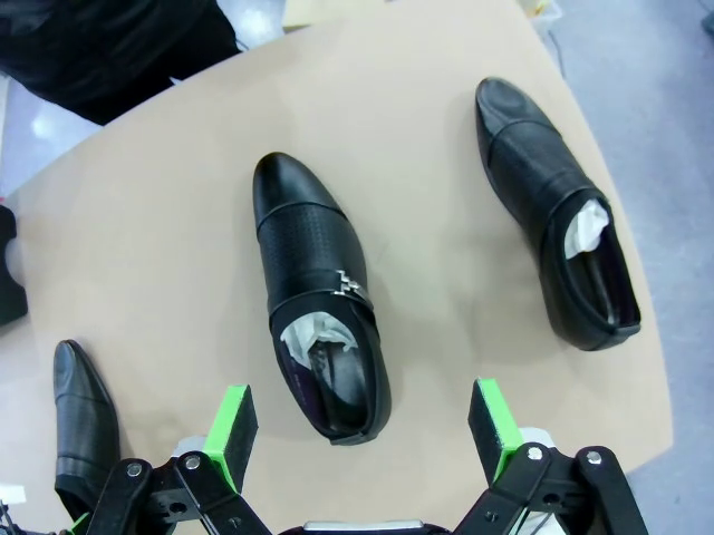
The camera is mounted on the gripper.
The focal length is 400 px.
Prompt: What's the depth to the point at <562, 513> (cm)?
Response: Approx. 7.9 centimetres

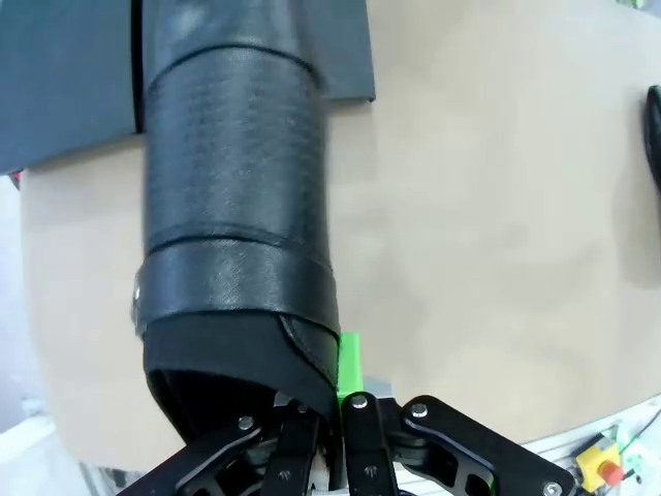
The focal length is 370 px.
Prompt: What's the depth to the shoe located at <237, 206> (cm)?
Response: Approx. 10.7 centimetres

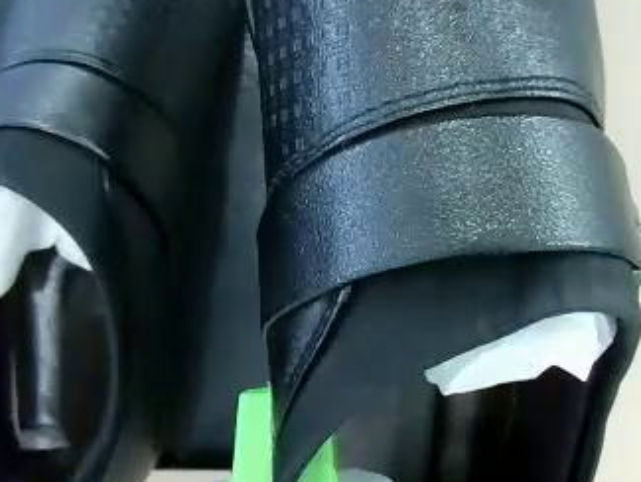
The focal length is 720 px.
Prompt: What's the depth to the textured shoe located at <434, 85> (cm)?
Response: Approx. 10.6 centimetres

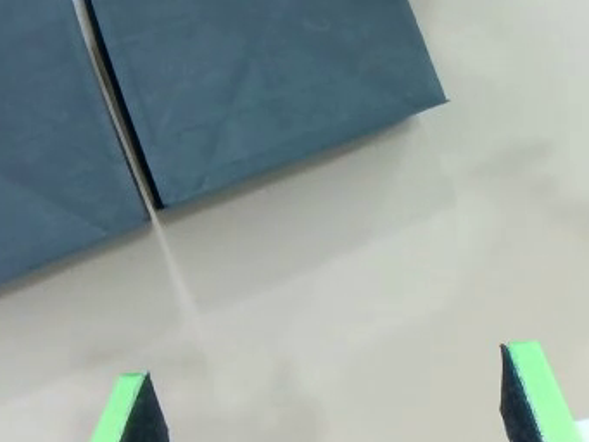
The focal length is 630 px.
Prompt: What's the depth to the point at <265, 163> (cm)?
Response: Approx. 40.4 centimetres

